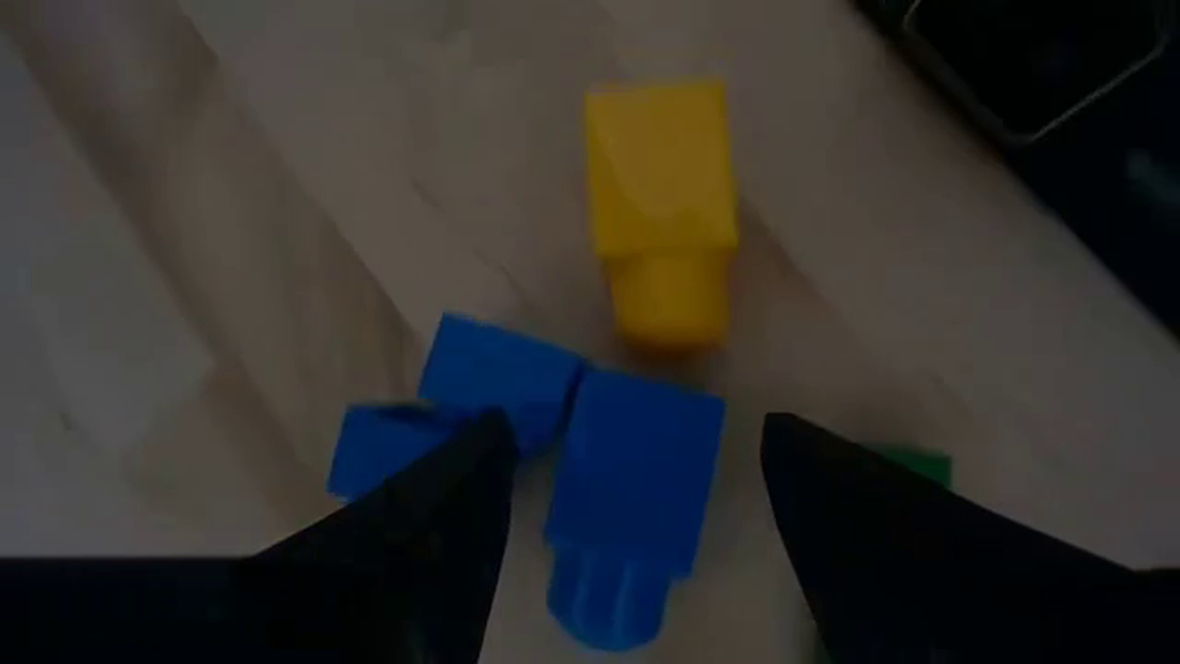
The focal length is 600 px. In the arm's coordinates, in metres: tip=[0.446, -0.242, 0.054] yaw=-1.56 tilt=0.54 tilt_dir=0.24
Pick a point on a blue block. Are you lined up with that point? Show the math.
Blue block: at (635, 484)
Where the gripper would land: (652, 441)
Gap right in the image ~ -0.003 m
Gap up in the image ~ -0.008 m
Image right, in the arm's axes = (cos(yaw), sin(yaw)) = (cos(-1.56), sin(-1.56)) = (0.011, -1.000)
Image up, in the arm's axes = (-sin(yaw), cos(yaw)) = (1.000, 0.011)
Move = gap right * image right + gap up * image up = -0.003 * (0.011, -1.000) + (-0.008) * (1.000, 0.011) = (-0.008, 0.003) m
Target = tip + move = (0.446, -0.242) + (-0.008, 0.003) = (0.438, -0.239) m
Distance to move = sqrt((-0.008)**2 + 0.003**2) = 0.009 m
Lined up (within 0.02 m)? 0.009 < 0.02, so yes
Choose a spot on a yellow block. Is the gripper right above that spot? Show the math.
Yellow block: at (659, 196)
Where the gripper would land: (652, 441)
Gap right in the image ~ 0.003 m
Gap up in the image ~ 0.051 m
Image right, in the arm's axes = (cos(yaw), sin(yaw)) = (cos(-1.56), sin(-1.56)) = (0.011, -1.000)
Image up, in the arm's axes = (-sin(yaw), cos(yaw)) = (1.000, 0.011)
Move = gap right * image right + gap up * image up = 0.003 * (0.011, -1.000) + 0.051 * (1.000, 0.011) = (0.051, -0.002) m
Target = tip + move = (0.446, -0.242) + (0.051, -0.002) = (0.497, -0.244) m
Distance to move = sqrt(0.051**2 + (-0.002)**2) = 0.051 m
Lined up (within 0.02 m)? 0.051 >= 0.02, so no
